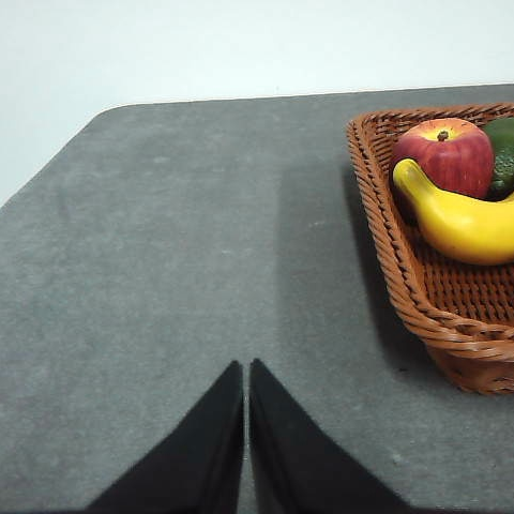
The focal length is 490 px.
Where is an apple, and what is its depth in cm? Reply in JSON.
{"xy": [451, 149], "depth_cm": 32.1}
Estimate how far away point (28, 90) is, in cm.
71.6
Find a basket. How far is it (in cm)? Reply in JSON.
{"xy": [480, 352], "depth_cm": 20.0}
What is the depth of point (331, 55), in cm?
67.3
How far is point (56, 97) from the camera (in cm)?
71.9
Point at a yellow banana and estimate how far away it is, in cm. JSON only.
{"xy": [472, 230], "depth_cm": 28.4}
